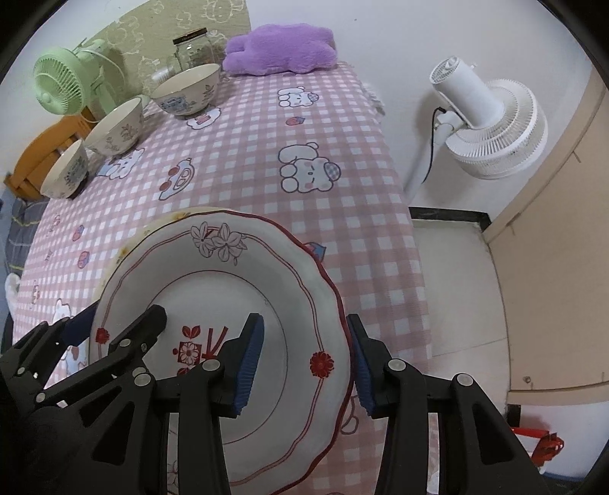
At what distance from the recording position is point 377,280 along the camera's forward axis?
18.0cm

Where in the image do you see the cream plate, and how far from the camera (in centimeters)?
[168, 223], 13.8 centimeters

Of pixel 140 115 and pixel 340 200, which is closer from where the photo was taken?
pixel 340 200

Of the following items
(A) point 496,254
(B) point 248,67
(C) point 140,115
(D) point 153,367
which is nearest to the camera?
(D) point 153,367

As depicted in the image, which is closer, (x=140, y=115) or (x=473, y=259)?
(x=140, y=115)

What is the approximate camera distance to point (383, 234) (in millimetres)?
196

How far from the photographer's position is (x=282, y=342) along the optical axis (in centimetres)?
11.5

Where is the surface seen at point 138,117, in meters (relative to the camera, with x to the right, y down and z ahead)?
(-0.263, -0.230, 0.253)

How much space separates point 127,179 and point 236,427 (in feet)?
1.12

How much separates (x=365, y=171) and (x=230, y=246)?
0.549ft

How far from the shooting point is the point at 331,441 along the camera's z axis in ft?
0.25

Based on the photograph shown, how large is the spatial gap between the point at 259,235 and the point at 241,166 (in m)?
0.15

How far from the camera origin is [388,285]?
17.7 centimetres

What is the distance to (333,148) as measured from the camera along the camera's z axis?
0.803ft

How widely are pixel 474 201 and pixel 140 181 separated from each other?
1200 millimetres

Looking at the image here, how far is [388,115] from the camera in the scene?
1.748ft

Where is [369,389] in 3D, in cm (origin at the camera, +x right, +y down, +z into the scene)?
(2.3, 4.5, 7.1)

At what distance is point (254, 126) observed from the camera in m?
0.27
